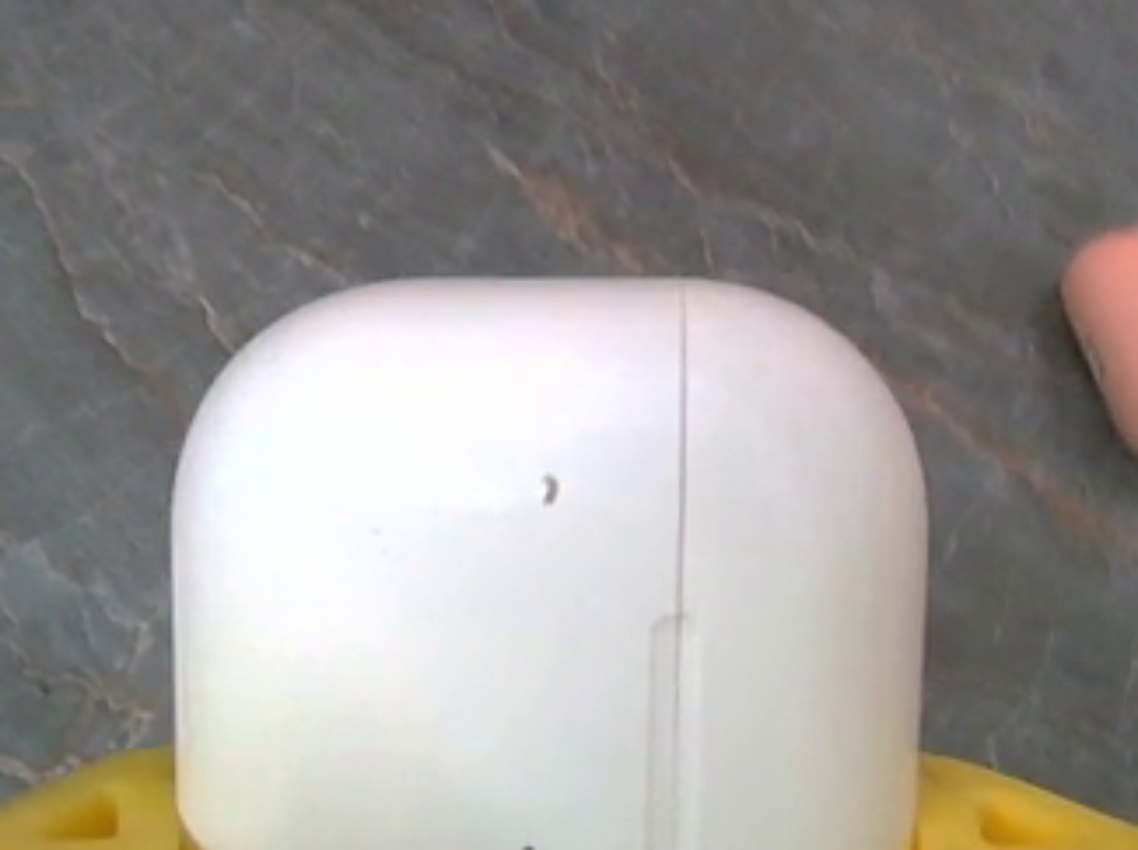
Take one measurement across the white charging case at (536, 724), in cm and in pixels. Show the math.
True size ≈ 4.1 cm
Endpoints: (180, 724), (915, 724)
Size in the image = 915 − 180 = 735 px
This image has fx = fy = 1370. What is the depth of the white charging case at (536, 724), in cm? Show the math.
Distance = focal length × true size ÷ size in the image = 1370 × 4.1 ÷ 735 = 7.6 cm
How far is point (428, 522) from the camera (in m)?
0.073
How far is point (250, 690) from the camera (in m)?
0.075
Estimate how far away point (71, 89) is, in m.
0.330
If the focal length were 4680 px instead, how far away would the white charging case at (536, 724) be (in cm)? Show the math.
Distance = focal length × true size ÷ size in the image = 4680 × 4.1 ÷ 735 = 26.1 cm
